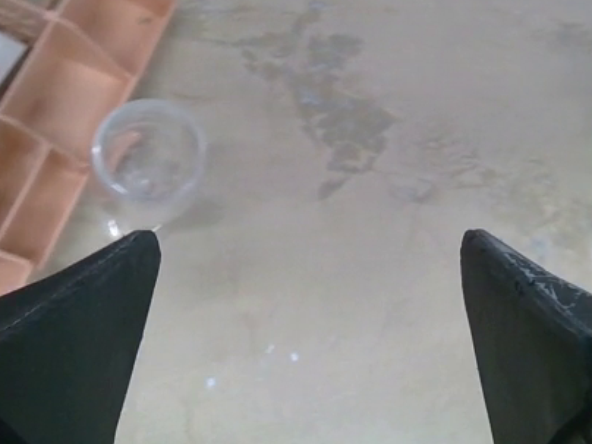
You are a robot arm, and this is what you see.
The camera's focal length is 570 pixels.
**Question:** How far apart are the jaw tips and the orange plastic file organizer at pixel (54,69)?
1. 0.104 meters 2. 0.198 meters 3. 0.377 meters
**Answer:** 3

